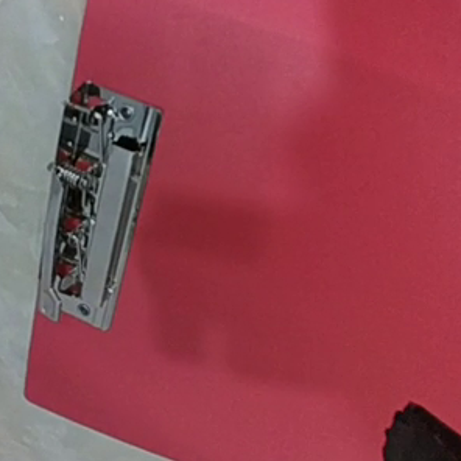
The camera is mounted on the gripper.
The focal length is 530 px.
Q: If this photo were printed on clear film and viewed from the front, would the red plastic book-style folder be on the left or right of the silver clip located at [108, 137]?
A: Right.
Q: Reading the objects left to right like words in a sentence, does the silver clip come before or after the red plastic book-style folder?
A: Before.
